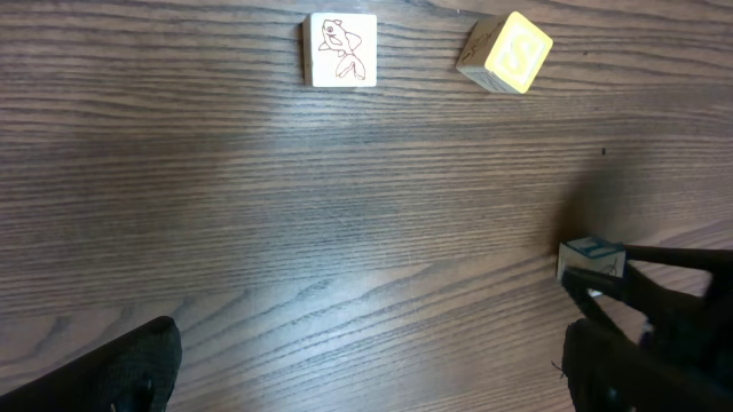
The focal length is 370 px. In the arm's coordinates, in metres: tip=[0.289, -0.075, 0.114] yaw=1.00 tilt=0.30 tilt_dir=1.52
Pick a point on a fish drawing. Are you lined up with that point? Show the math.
Fish drawing: at (341, 40)
Going straight down, the gripper lands at: (308, 201)
Error right in the picture ≈ 0.015 m
Error up in the picture ≈ 0.081 m
Picture right, in the arm's axes = (cos(yaw), sin(yaw)) = (cos(1.00), sin(1.00)) = (0.540, 0.841)
Picture up, in the arm's axes = (-sin(yaw), cos(yaw)) = (-0.841, 0.540)
Move = error right * picture right + error up * picture up = 0.015 * (0.540, 0.841) + 0.081 * (-0.841, 0.540) = (-0.060, 0.056) m
New position = tip + move = (0.289, -0.075) + (-0.060, 0.056) = (0.229, -0.019) m
Length of the move = sqrt((-0.060)^2 + 0.056^2) = 0.082 m
Lined up (within 0.02 m)? 0.082 >= 0.02, so no
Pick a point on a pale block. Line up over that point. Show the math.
Pale block: at (507, 46)
Going straight down, the gripper lands at: (308, 201)
Error right in the picture ≈ 0.097 m
Error up in the picture ≈ 0.082 m
Picture right, in the arm's axes = (cos(yaw), sin(yaw)) = (cos(1.00), sin(1.00)) = (0.540, 0.841)
Picture up, in the arm's axes = (-sin(yaw), cos(yaw)) = (-0.841, 0.540)
Move = error right * picture right + error up * picture up = 0.097 * (0.540, 0.841) + 0.082 * (-0.841, 0.540) = (-0.017, 0.126) m
New position = tip + move = (0.289, -0.075) + (-0.017, 0.126) = (0.272, 0.051) m
Length of the move = sqrt((-0.017)^2 + 0.126^2) = 0.127 m
Lined up before moving (within 0.02 m)? 0.127 >= 0.02, so no
